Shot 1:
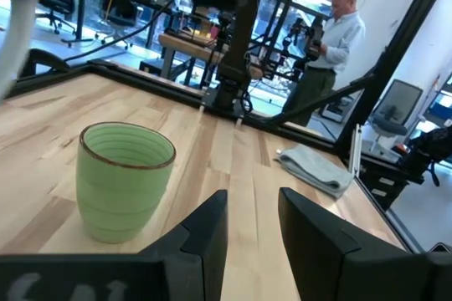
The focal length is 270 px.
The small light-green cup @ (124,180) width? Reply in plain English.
The span of the small light-green cup @ (124,180) from edge to edge is 3.1 inches.
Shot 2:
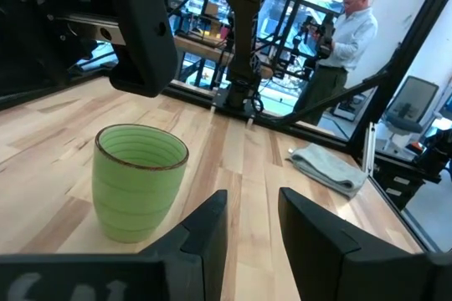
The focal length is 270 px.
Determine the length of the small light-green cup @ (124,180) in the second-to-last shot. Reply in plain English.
Measured end to end, the small light-green cup @ (124,180) in the second-to-last shot is approximately 4.8 inches.
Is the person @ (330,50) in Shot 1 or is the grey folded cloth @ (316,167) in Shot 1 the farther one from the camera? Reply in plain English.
Of the person @ (330,50) in Shot 1 and the grey folded cloth @ (316,167) in Shot 1, the more distant from the viewpoint is the person.
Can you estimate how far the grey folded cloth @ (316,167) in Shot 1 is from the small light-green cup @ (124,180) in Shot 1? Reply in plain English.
The small light-green cup @ (124,180) in Shot 1 and the grey folded cloth @ (316,167) in Shot 1 sit about 18.5 inches from each other.
